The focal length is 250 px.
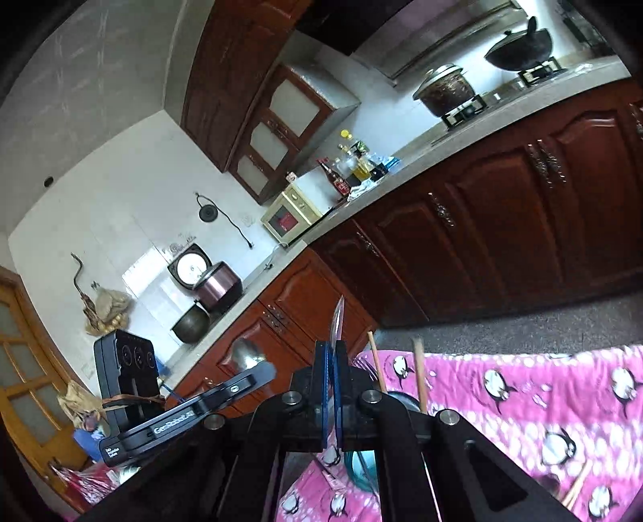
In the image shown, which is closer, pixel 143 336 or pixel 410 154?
pixel 410 154

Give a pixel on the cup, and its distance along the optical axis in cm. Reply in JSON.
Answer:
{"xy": [367, 458], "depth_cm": 25.7}

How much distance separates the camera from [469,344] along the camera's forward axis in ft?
3.173

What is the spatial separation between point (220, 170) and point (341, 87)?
1.145 meters

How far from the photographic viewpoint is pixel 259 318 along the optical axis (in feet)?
3.794

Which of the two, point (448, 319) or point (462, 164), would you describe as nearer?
point (462, 164)

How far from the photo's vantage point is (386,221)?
94.6 cm

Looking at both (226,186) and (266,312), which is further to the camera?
(226,186)

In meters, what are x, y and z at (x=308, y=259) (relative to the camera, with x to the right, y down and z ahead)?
(-0.083, -0.138, 1.348)

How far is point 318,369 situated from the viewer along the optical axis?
9.5cm

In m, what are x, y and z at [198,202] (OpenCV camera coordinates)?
(-0.928, -0.613, 1.597)

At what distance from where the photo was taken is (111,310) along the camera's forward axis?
1.078m

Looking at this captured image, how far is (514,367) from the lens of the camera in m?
0.238

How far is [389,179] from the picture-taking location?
2.619 feet

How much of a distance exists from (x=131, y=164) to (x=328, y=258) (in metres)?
1.742

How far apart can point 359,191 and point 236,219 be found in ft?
3.531

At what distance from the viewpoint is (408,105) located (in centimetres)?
97.6

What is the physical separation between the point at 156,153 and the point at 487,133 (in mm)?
2142

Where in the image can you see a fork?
(364, 368)
